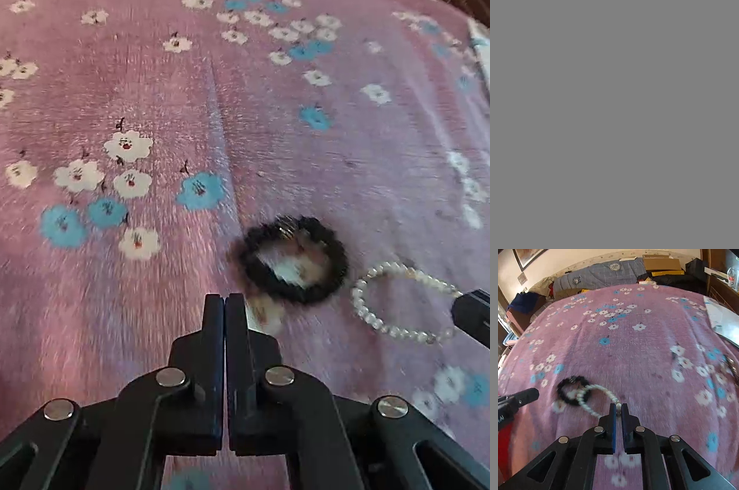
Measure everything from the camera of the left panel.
Prompt: Give me the range from the camera to point 95,178. (in millimetres) Answer in JSON.
Response: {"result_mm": 183}

Prompt: Estimate how far from the lens point 153,186 is. (in millimetres) Answer in JSON.
Response: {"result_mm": 190}

Prompt: Please identify which of point 290,28 and point 56,337 is nearest the camera. Answer in JSON.
Response: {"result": "point 56,337"}

Prompt: Determine whether point 337,453 or point 178,141 is closer to the camera. Answer in JSON.
Response: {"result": "point 337,453"}

Prompt: What depth does the camera see point 205,469 at? (in millimetres) Answer in JSON.
Response: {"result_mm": 143}

